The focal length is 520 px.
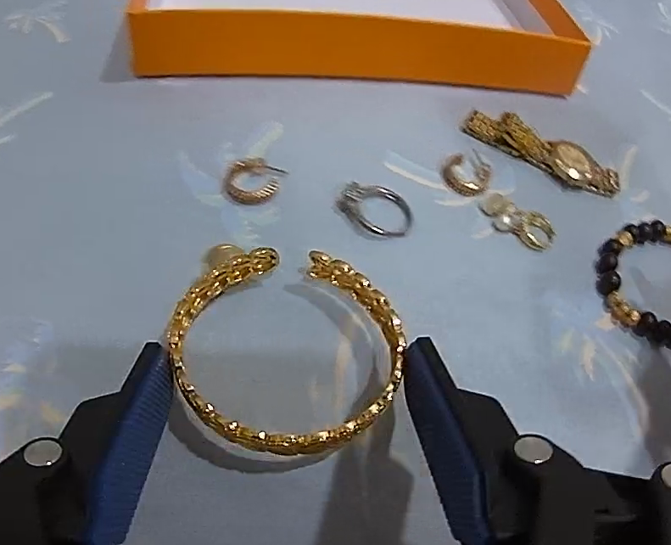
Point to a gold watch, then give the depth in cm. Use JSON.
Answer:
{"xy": [544, 153], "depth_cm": 19.7}

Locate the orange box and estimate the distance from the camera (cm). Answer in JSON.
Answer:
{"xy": [353, 53], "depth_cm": 20.1}

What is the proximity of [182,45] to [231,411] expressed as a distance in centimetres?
14.2

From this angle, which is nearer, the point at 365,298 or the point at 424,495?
the point at 424,495

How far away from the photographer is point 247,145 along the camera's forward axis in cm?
18.3

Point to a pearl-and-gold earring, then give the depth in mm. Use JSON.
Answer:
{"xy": [518, 219], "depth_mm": 179}

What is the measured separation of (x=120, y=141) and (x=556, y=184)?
171mm

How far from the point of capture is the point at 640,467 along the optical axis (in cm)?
13.3

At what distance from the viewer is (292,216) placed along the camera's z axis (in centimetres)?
16.8

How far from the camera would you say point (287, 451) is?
119 mm

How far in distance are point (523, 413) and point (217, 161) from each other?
0.427 feet

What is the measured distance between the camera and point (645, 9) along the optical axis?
316 mm

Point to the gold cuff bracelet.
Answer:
(285,351)

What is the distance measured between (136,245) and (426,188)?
10.1 cm

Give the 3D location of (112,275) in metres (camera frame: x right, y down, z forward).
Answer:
(-0.067, 0.002, 0.147)

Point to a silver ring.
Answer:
[374,208]

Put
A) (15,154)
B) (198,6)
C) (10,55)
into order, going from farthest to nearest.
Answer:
(198,6)
(10,55)
(15,154)

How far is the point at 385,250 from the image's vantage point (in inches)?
6.53

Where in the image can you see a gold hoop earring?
(251, 182)

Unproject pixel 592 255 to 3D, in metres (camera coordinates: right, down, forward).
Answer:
(0.095, -0.004, 0.177)

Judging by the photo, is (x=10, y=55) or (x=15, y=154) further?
(x=10, y=55)

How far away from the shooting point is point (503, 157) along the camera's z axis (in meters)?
0.199

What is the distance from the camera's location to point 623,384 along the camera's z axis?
0.489 feet
